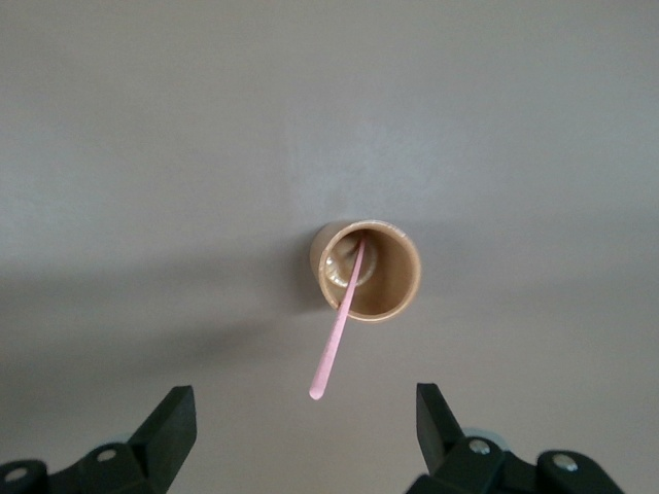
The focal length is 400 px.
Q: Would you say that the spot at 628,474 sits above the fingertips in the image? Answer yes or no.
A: No
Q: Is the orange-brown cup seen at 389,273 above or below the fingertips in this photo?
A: Above
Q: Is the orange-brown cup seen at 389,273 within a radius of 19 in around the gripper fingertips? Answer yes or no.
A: Yes
